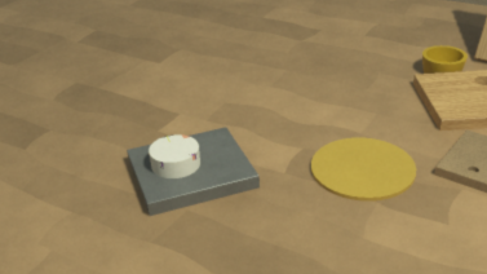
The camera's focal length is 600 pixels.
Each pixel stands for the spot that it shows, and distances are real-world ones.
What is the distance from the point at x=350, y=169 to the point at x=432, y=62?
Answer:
21.7 centimeters
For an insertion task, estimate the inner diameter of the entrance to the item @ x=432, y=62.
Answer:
4.2 centimeters
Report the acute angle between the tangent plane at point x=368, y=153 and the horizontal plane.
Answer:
0°
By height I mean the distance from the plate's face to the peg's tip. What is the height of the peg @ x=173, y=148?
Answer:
1.8 centimeters
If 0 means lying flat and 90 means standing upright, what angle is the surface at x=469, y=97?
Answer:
0°
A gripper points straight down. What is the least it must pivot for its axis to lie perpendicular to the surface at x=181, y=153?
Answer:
1°
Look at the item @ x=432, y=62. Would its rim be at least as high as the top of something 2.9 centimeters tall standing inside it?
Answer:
no
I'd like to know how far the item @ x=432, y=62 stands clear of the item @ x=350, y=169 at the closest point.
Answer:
15.5 centimeters
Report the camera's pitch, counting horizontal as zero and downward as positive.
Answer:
33°
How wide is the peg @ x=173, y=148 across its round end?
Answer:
4.6 centimeters
